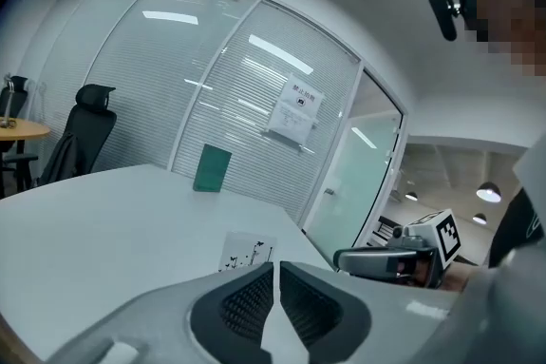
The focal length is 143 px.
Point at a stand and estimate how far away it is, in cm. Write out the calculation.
Location: (247, 254)
Endpoints: (222, 251), (272, 251)
Size in pixels = 272 - 222 = 50 px
Actual size ≈ 8.6 cm
Depth = focal length · actual size / size in pixels = 143 · 8.6 / 50 = 24.6 cm
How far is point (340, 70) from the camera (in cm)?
103.9
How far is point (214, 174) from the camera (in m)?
0.77
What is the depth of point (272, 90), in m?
0.93
